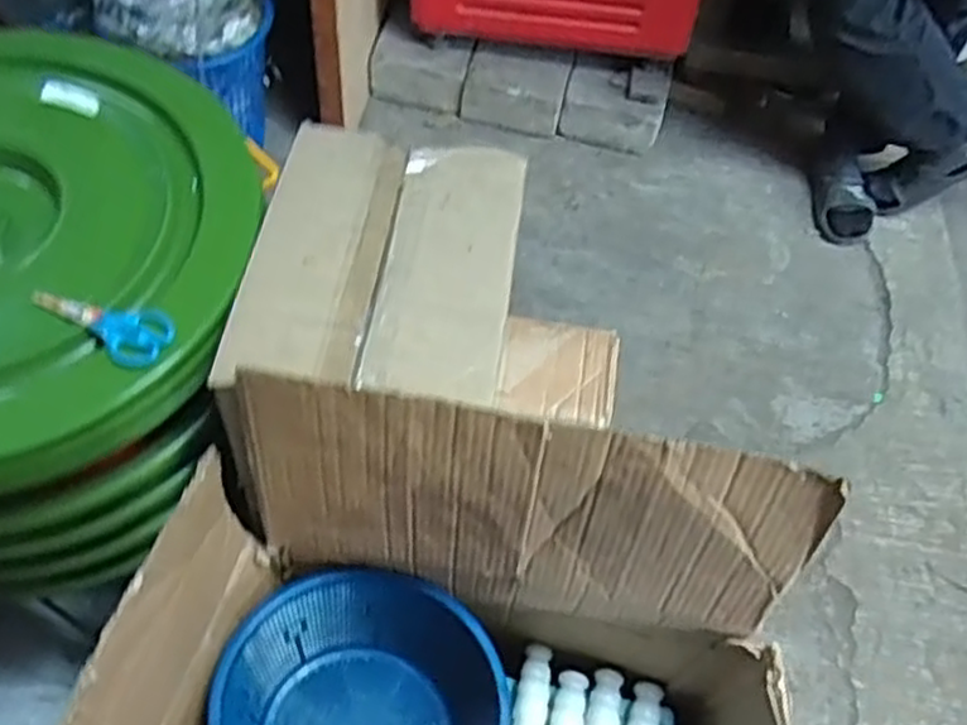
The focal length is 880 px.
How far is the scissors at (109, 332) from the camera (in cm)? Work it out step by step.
Opposite edges: (33, 303), (174, 326)
Actual size across the line of sight ≈ 11.1 cm
Apparent size = √((174 - 33)² + (326 - 303)²) = 143 px
Depth = focal length · actual size / apparent size = 880 · 11.1 / 143 = 68.3 cm
